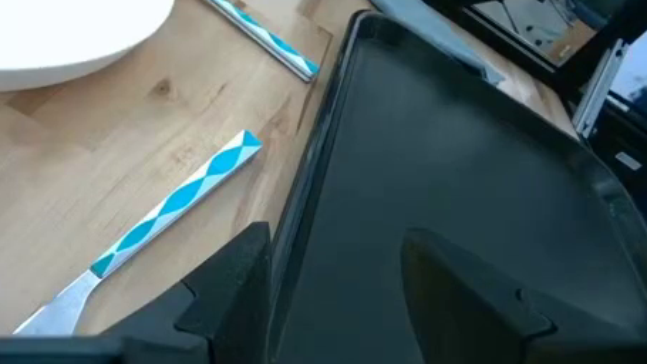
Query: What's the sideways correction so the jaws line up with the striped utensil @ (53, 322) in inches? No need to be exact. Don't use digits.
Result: Left by three inches
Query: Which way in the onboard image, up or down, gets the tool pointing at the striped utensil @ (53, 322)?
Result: Down
